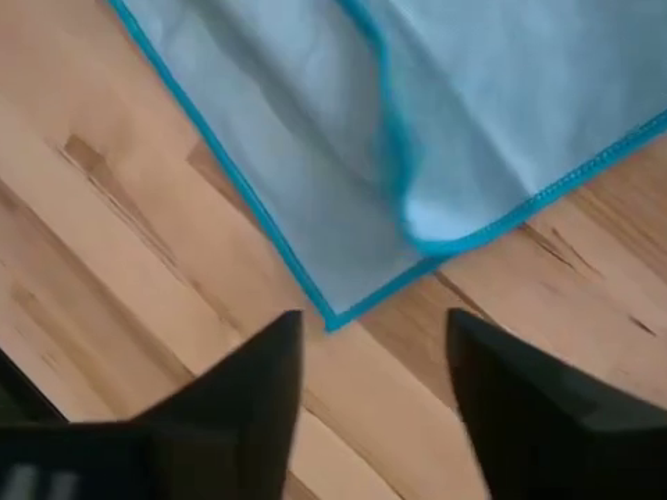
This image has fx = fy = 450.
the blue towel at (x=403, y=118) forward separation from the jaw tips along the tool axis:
10 cm.
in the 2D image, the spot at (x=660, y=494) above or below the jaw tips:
Below.
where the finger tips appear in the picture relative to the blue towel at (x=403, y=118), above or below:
Below.
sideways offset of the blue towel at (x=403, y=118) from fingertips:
2 cm right.
